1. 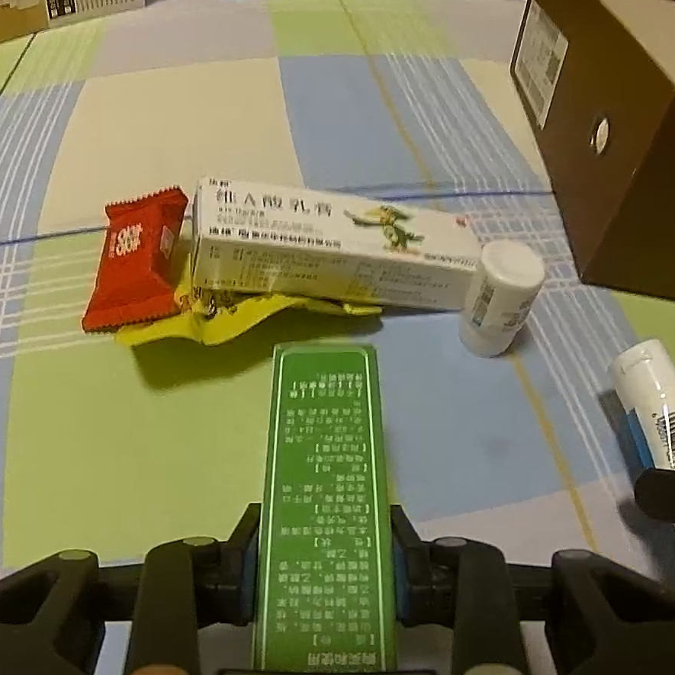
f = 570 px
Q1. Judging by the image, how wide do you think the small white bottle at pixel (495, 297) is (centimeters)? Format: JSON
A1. {"result_cm": 2.7}

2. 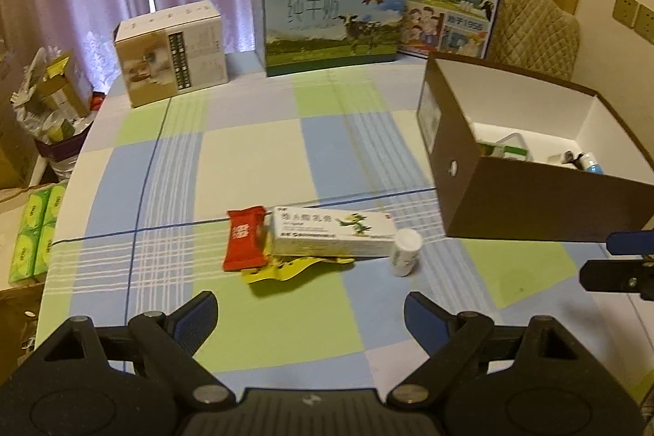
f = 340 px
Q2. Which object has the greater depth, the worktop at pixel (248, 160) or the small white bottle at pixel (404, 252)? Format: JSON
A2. {"result": "worktop"}

